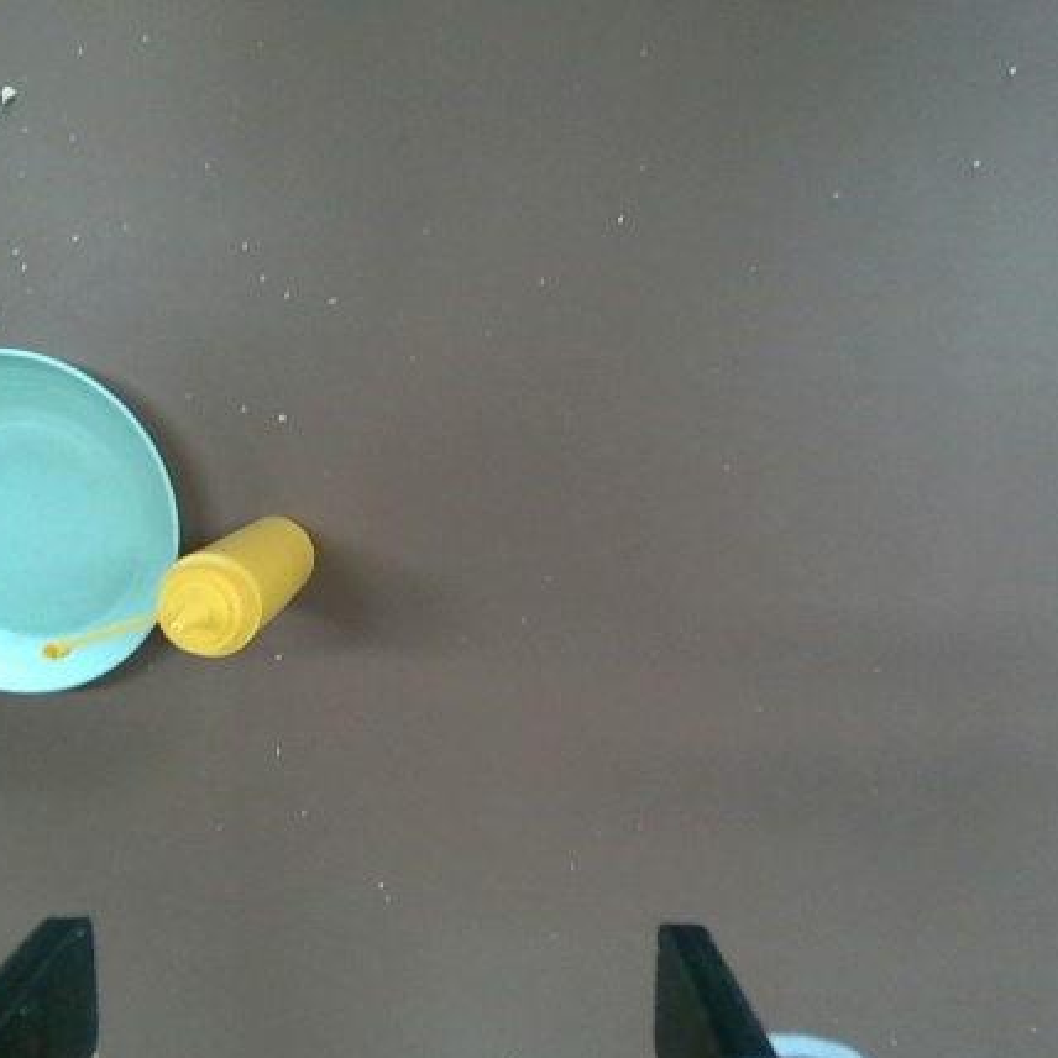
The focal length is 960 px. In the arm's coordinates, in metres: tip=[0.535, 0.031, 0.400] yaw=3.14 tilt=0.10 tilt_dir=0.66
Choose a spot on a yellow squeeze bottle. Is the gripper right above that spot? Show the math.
Yellow squeeze bottle: pixel (231, 587)
Going straight down, the gripper lands at: (475, 579)
Error right in the picture: about -0.105 m
Error up in the picture: about 0.018 m
Picture right, in the arm's axes = (cos(yaw), sin(yaw)) = (cos(3.14), sin(3.14)) = (-1.000, 0.002)
Picture up, in the arm's axes = (-sin(yaw), cos(yaw)) = (-0.002, -1.000)
Move = error right * picture right + error up * picture up = -0.105 * (-1.000, 0.002) + 0.018 * (-0.002, -1.000) = (0.105, -0.018) m
New position = tip + move = (0.535, 0.031) + (0.105, -0.018) = (0.640, 0.013) m
Distance to move = sqrt(0.105^2 + (-0.018)^2) = 0.107 m
Lined up (within 0.02 m)? 0.107 >= 0.02, so no
